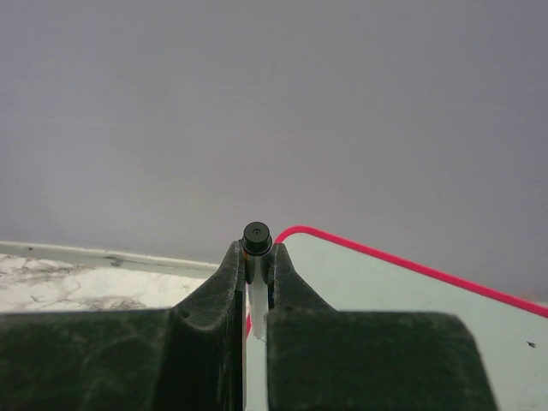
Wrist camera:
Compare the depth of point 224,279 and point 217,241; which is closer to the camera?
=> In the depth comparison of point 224,279 and point 217,241, the closer one is point 224,279.
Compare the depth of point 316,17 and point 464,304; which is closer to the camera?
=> In the depth comparison of point 316,17 and point 464,304, the closer one is point 464,304.
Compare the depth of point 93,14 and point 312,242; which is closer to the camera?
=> In the depth comparison of point 93,14 and point 312,242, the closer one is point 312,242.
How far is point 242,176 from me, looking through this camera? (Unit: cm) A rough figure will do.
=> Point 242,176 has a depth from the camera of 50 cm.
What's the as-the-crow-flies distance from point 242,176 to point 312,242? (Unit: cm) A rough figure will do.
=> Measured point to point, point 242,176 and point 312,242 are 25 cm apart.
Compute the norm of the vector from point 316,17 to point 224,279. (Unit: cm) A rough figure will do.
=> The distance separating point 316,17 and point 224,279 is roughly 37 cm.
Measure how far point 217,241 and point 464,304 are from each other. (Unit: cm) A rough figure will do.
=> As the crow flies, point 217,241 to point 464,304 is 42 cm.
